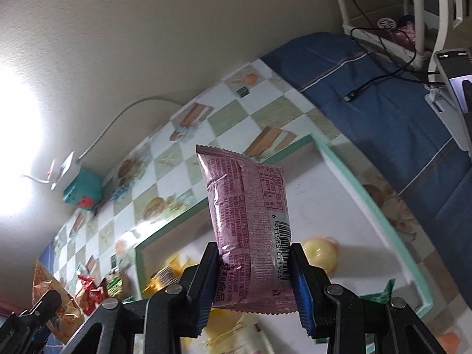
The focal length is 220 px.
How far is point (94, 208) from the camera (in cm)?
43.3
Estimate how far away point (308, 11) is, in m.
0.352
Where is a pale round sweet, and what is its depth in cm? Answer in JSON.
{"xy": [321, 252], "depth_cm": 17.6}
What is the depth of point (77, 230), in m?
0.433
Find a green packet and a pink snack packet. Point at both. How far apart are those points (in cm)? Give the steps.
Green packet: pixel (384, 297), depth ≈ 14.5 cm
Pink snack packet: pixel (246, 191), depth ≈ 11.6 cm
Gap across the image ≈ 14.7 cm
Depth gap = 14.5 - 11.6 = 2.9 cm
Straight-line distance = sqrt(gap across the image^2 + depth gap^2) = sqrt(14.7^2 + 2.9^2) = 15.0 cm
